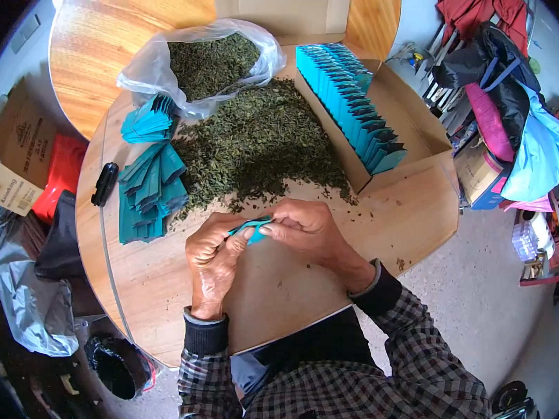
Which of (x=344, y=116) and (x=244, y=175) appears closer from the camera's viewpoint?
(x=344, y=116)

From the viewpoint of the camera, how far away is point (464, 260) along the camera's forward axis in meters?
1.079

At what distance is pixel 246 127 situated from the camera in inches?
15.66

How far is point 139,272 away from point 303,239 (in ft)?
1.098

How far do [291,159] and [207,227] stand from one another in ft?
0.705

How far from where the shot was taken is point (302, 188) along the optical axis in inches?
16.13

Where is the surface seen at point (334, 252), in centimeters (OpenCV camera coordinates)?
(7.4, 5.7, 27.8)

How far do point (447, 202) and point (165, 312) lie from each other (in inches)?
26.28

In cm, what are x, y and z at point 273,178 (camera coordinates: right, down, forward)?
(-1.1, -6.0, 41.0)

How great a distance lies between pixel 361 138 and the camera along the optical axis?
1.030 feet

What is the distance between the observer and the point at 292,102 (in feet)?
1.406

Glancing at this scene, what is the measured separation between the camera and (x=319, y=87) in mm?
371

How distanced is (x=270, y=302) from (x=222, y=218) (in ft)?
0.575

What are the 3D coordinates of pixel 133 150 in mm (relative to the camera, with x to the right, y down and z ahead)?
(-361, -148, 428)

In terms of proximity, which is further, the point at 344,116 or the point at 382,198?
the point at 382,198

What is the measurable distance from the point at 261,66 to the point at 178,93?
0.218 m

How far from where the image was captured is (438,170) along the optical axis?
16.96 inches

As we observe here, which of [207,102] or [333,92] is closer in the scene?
[333,92]

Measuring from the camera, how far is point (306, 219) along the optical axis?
26.8cm

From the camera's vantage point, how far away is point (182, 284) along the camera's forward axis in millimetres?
355

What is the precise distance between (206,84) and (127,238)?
1.253 feet
